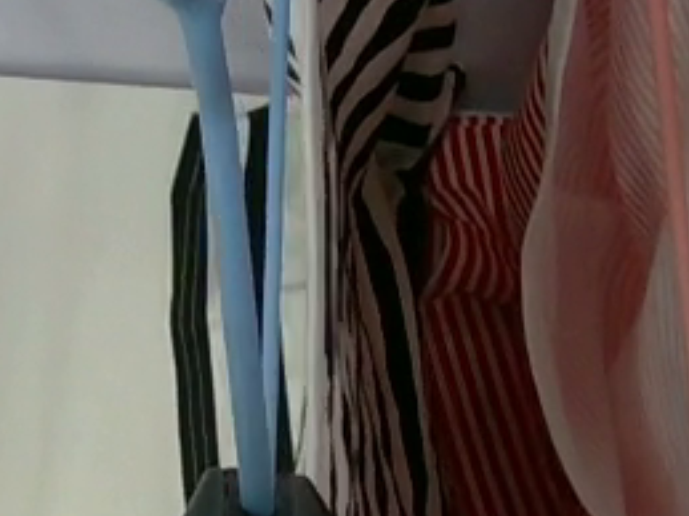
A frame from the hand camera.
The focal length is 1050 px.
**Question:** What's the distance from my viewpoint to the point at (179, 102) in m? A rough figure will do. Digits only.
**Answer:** 0.61

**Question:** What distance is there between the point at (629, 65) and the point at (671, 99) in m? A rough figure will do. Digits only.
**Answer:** 0.04

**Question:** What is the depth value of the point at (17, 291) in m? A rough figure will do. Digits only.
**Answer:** 0.57

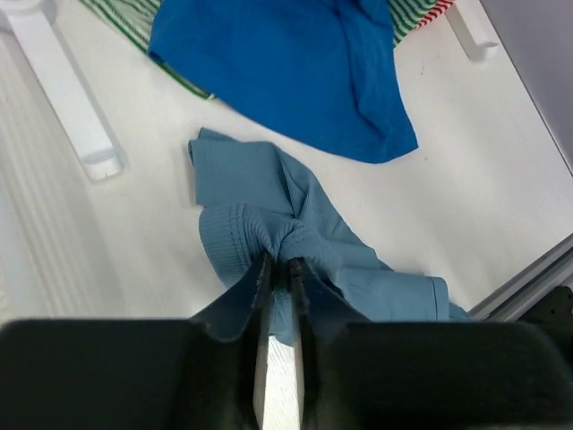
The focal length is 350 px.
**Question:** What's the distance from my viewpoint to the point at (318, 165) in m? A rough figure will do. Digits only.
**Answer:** 0.39

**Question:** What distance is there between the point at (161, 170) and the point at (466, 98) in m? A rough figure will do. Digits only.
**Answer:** 0.42

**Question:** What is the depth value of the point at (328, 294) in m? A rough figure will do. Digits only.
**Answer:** 0.10

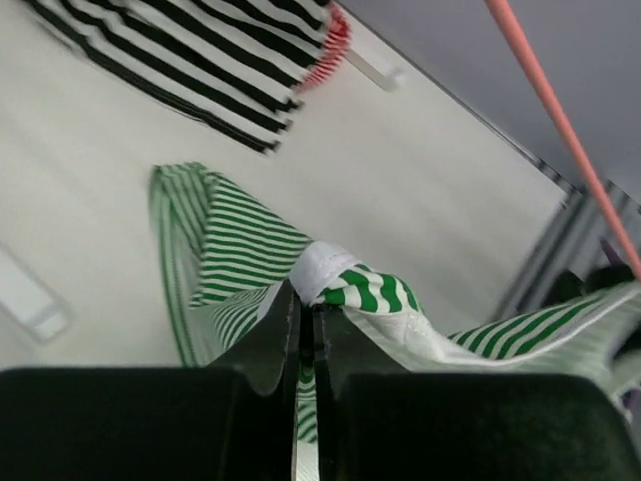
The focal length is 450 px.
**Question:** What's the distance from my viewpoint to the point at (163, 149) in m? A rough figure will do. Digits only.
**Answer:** 0.49

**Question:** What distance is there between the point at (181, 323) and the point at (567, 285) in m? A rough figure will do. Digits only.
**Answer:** 0.44

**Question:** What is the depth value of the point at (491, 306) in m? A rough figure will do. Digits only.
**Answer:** 0.52

